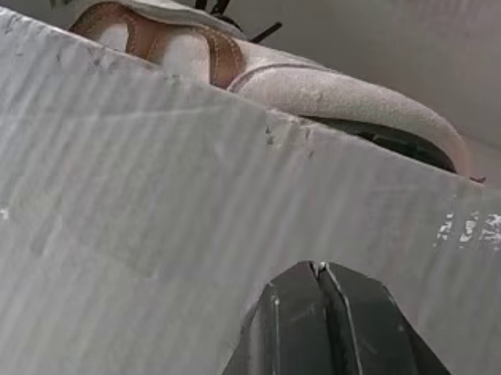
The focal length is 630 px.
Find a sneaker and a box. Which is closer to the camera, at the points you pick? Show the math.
Sneaker: at (190, 42), depth ≈ 15.8 cm
Box: at (23, 229), depth ≈ 11.6 cm
Compare the depths: 11.6 < 15.8
Answer: box
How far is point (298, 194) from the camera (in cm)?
11.7
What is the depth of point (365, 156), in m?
0.117
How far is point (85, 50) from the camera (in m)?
0.122
